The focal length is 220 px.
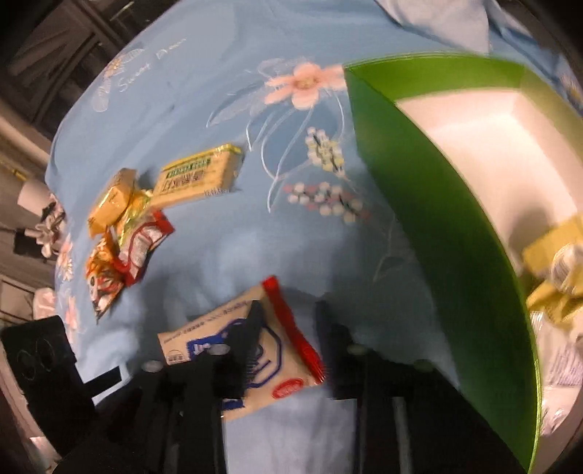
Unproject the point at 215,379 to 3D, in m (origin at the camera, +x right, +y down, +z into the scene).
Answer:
(-0.026, 0.046, 0.066)

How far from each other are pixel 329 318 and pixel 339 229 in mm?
58

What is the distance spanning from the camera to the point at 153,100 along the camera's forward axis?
0.306 meters

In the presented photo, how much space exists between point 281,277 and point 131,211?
7.77 inches

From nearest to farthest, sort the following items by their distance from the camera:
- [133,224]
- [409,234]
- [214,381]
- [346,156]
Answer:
[214,381]
[409,234]
[346,156]
[133,224]

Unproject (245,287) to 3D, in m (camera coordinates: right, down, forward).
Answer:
(-0.029, 0.025, 0.144)

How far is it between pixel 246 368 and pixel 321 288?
2.59 inches

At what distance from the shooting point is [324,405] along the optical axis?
10.2 cm

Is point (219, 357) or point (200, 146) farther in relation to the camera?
point (200, 146)

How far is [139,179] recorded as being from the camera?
10.24 inches

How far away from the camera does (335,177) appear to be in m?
0.148

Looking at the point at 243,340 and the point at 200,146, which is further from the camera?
the point at 200,146

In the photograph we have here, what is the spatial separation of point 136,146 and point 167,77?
15.1 centimetres

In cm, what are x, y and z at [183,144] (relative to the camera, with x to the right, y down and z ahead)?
(-13.6, -13.4, 24.2)

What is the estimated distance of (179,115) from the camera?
28.1 cm

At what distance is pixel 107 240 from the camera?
198mm

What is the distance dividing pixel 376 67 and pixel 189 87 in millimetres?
367

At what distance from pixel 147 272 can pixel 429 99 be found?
276mm

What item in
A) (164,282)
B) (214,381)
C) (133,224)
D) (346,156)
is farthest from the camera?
(133,224)

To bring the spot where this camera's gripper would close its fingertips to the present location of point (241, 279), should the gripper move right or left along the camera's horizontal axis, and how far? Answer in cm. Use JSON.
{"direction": "left", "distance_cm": 3.3}

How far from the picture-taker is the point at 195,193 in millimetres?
177

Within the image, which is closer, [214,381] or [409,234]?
[214,381]

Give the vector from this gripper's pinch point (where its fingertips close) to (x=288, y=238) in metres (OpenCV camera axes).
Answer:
(-0.002, -0.043, 0.016)

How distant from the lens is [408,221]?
0.348 ft

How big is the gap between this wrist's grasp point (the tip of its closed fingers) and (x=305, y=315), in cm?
0.9

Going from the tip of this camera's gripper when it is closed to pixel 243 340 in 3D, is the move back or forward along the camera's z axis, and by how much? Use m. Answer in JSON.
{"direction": "back", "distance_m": 0.042}

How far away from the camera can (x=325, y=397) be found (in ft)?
0.339
